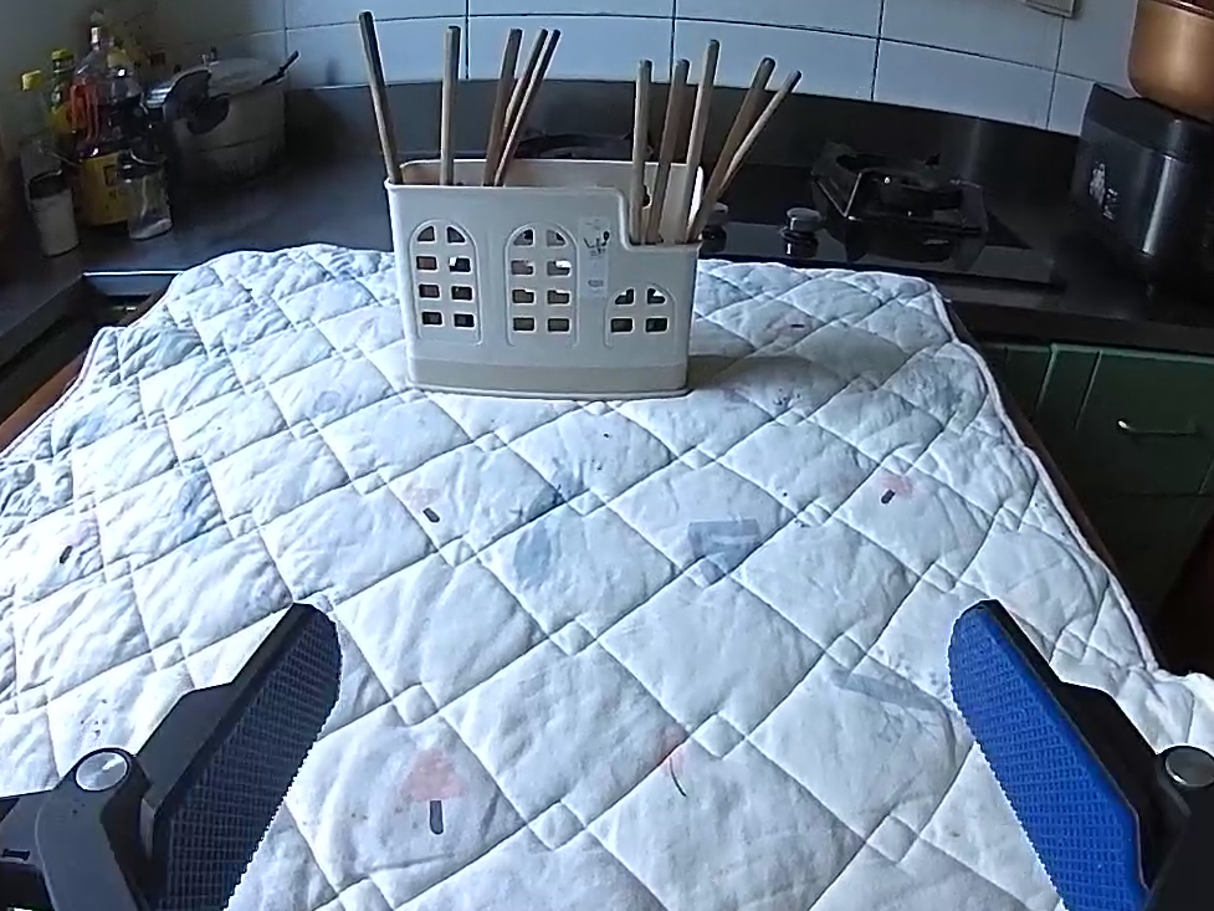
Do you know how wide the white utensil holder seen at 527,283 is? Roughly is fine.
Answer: 19cm
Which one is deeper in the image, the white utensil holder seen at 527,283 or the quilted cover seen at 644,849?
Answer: the white utensil holder
